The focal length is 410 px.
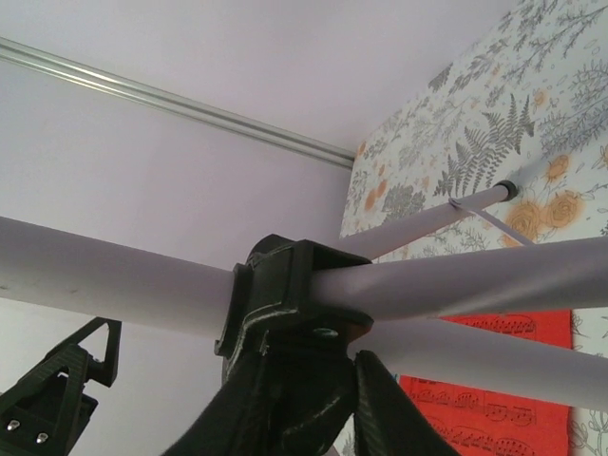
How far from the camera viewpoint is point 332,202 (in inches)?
34.63

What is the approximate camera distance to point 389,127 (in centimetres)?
70.9

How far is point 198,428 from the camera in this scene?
61 millimetres

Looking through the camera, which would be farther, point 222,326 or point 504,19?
point 504,19

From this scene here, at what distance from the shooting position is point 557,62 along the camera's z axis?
1.189ft

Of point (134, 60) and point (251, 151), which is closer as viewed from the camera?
point (134, 60)

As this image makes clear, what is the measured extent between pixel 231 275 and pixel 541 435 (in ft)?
0.932

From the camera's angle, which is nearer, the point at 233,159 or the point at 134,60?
the point at 134,60

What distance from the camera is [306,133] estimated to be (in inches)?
33.32

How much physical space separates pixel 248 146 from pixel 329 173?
0.182 meters

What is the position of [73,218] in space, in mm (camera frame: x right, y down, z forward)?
(-414, -16, 731)

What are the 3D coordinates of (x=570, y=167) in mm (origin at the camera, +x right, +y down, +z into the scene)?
(211, -48, 319)

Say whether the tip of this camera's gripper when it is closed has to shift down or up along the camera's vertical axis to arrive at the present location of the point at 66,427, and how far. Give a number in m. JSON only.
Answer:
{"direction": "down", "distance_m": 0.109}

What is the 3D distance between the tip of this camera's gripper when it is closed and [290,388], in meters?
0.007

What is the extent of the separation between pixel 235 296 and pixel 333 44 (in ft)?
1.785

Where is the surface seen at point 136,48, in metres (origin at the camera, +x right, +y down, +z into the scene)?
(-0.279, -0.298, 0.680)

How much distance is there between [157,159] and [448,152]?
54.8cm

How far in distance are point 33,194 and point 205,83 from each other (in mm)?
362

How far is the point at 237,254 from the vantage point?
80.4 centimetres

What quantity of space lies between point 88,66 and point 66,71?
0.042 meters

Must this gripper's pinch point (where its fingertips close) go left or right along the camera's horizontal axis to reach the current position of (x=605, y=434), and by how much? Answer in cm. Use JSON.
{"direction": "right", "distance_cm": 17.9}

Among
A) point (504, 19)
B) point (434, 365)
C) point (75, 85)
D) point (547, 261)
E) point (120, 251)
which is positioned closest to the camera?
point (547, 261)

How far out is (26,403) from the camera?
297 millimetres

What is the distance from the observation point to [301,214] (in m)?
0.855

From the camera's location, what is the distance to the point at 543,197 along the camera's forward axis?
0.336 metres

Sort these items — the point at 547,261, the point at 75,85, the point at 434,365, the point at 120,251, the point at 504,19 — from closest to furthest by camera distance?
1. the point at 547,261
2. the point at 120,251
3. the point at 434,365
4. the point at 504,19
5. the point at 75,85

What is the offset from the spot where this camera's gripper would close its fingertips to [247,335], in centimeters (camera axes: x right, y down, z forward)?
(-1.6, -0.9, 0.2)
